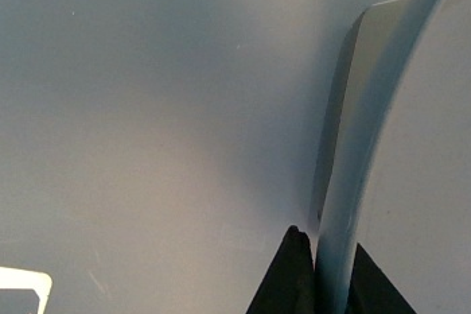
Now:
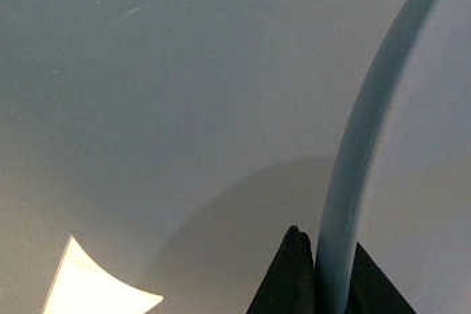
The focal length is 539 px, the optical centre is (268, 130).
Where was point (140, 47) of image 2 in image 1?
out of view
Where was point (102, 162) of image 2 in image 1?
out of view
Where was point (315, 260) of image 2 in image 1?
on the gripper
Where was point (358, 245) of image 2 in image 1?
on the gripper
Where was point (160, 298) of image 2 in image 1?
out of view
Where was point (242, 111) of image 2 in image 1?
out of view
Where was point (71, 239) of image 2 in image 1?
out of view
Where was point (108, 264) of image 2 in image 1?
out of view
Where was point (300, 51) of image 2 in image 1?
out of view
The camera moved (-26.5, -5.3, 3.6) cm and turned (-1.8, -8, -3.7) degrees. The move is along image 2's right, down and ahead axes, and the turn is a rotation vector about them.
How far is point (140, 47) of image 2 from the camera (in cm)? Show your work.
In image 1: out of view, so can't triangulate
Depth ≈ 19.6 cm
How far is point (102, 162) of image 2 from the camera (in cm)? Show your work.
In image 1: out of view, so can't triangulate
Depth ≈ 19.2 cm
